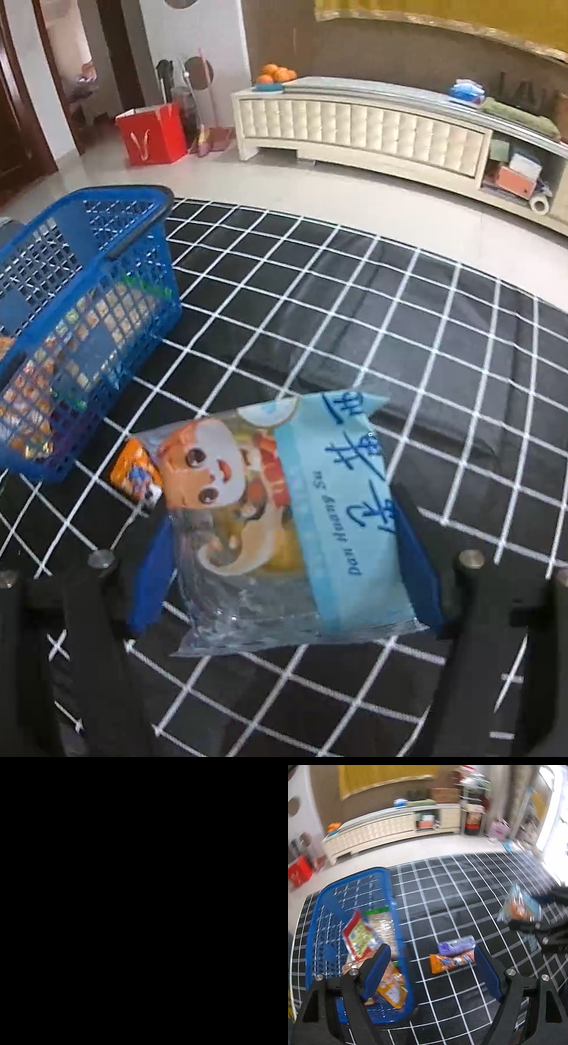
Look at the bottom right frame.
Q: Calculate the distance from the blue basket at pixel (386, 885) to the black grid-lined mat at pixel (451, 903).
a) 106 millimeters
b) 189 millimeters
c) 339 millimeters
d) 607 millimeters
A: b
Q: Distance of the point at (351, 910) from camera < 200 millimeters?
a) No
b) Yes
A: a
Q: The blue basket at pixel (386, 885) vs the point at (457, 858): is the first one nearer the camera?
a) No
b) Yes
A: b
Q: Looking at this photo, would you say the black grid-lined mat at pixel (451, 903) is nearer to the camera than the point at (417, 1002)?
a) Yes
b) No
A: b
Q: Is the point at (493, 947) in front of the point at (360, 833), as seen from the camera?
a) No
b) Yes
A: b
Q: Please report the distance between the lens and the point at (517, 823).
a) 2358 millimeters
b) 708 millimeters
c) 388 millimeters
d) 1292 millimeters
A: d
Q: The point at (457, 858) from the point at (517, 823), distance?
a) 3350 millimeters
b) 1741 millimeters
A: b
Q: Can you measure the point at (351, 910) to the point at (493, 947)?
a) 786 millimeters
b) 395 millimeters
c) 1564 millimeters
d) 198 millimeters
A: b
